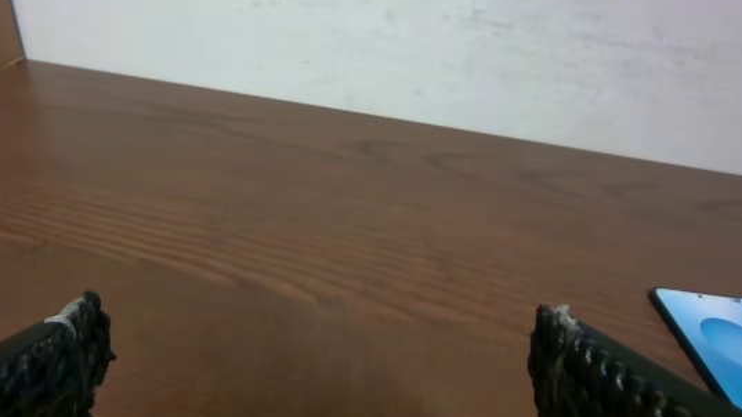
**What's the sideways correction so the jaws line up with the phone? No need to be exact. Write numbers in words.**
Twenty-nine centimetres to the right.

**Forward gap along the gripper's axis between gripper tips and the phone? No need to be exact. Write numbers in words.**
Eighteen centimetres.

